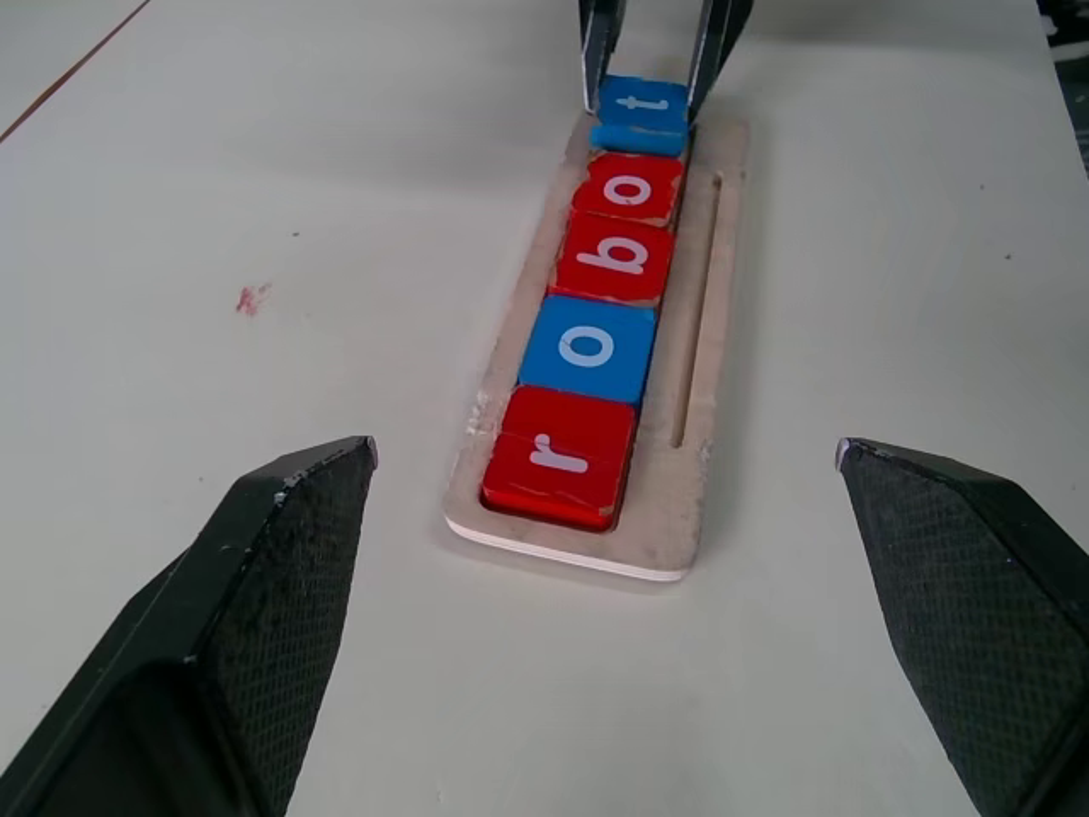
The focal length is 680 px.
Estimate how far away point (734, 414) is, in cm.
17.4
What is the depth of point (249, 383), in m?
0.182
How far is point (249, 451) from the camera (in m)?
0.170
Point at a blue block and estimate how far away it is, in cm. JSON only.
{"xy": [587, 348], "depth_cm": 17.4}
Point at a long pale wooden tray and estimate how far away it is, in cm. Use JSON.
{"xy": [652, 543], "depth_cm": 15.0}
